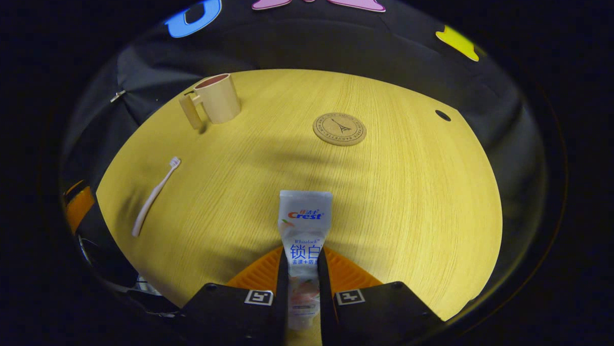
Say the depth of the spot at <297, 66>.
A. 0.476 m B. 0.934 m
A. 0.476 m
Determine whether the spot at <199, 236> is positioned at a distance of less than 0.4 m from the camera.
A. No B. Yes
B. Yes
